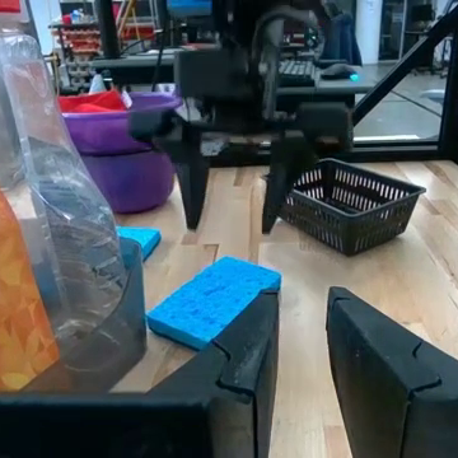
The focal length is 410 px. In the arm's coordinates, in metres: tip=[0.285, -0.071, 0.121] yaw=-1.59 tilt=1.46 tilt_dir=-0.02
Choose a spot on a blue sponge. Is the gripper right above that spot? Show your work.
Blue sponge: pixel (191, 317)
Where the gripper would land: below the picture
Offset right in the picture ≈ -0.069 m
Offset up in the picture ≈ 0.162 m
Picture right, in the arm's axes = (cos(yaw), sin(yaw)) = (cos(-1.59), sin(-1.59)) = (-0.019, -1.000)
Picture up, in the arm's axes = (-sin(yaw), cos(yaw)) = (1.000, -0.019)
Move = offset right · picture right + offset up · picture up = -0.069 · (-0.019, -1.000) + 0.162 · (1.000, -0.019) = (0.163, 0.066) m
Goal = tip + move = (0.285, -0.071) + (0.163, 0.066) = (0.448, -0.005) m
Length of the move = √(0.163² + 0.066²) = 0.176 m
Lined up (within 0.02 m)? 0.176 ≥ 0.02, so no
